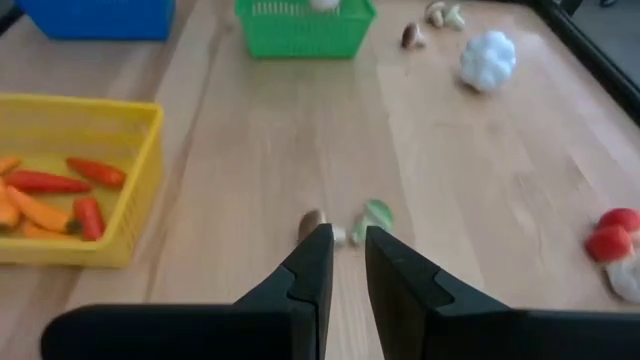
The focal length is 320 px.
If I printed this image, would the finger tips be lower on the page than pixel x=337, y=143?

Yes.

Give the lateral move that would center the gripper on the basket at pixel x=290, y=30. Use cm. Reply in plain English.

Should be 4.4 cm left.

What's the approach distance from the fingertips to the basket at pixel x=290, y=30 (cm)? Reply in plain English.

28.3 cm forward.

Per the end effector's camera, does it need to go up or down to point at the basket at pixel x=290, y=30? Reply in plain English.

Up, in the image.

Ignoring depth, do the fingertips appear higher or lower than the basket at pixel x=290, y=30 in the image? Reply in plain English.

In the image, the fingertips appear lower than the basket at pixel x=290, y=30.

